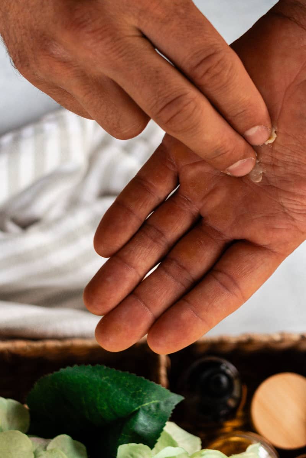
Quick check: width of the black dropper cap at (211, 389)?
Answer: 3.5 centimetres
